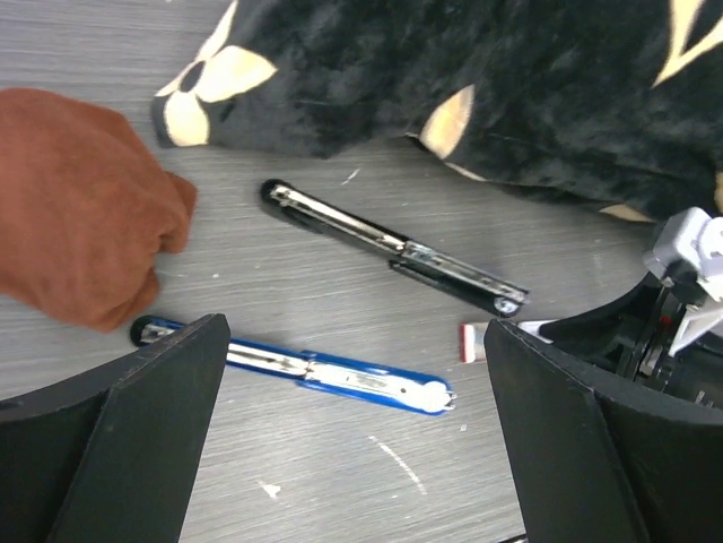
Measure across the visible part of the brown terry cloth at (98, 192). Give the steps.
Physical size: about 16.8 cm
Edge pixels: (98, 106), (98, 329)
Size in pixels = 329 - 106 = 223 px
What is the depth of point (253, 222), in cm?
40.0
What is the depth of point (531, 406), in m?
0.109
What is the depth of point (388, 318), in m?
0.428
